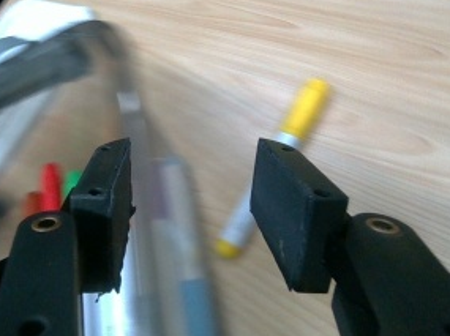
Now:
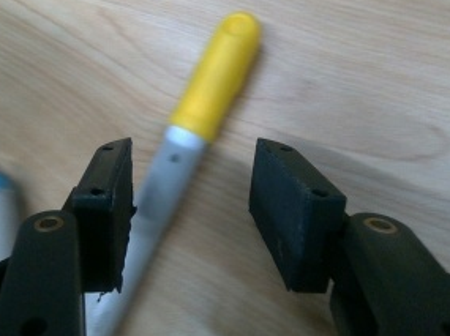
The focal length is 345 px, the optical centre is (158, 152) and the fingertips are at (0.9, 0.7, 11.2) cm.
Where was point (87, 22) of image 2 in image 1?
[223, 80]
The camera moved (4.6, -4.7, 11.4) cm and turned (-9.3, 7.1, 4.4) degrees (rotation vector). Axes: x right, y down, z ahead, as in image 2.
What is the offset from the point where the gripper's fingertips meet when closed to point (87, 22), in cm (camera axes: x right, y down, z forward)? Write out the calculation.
In image 1: (223, 80)
Lens distortion: small
With the camera's turn undone = (223, 80) rotated by (9.3, -7.1, -4.4) degrees = (174, 17)
Shift in x = 174 - 87 = 87 px
Pixels from centre = 174 - 158 = 16 px
Depth = (focal length * move right - pixels from centre * move ahead) / shift = (345 * 4.6 - 16 * 11.4) / 87 = (1587 - 182.4) / 87 = 1404.6 / 87 = 16.1 cm
Right of the camera = (x - centre x) * depth / focal length = (87 - 158) * 16.1 / 345 = -3.3 cm
Down from the camera = (y - centre y) * depth / focal length = (22 - 152) * 16.1 / 345 = -6.1 cm
Offset = (right, down, depth) - fingertips = (-3.3, -6.1, 16.1) - (0.9, 0.7, 11.2) = (-4.2, -6.8, 4.9) cm
If I closed now, would that point be between the fingertips? no
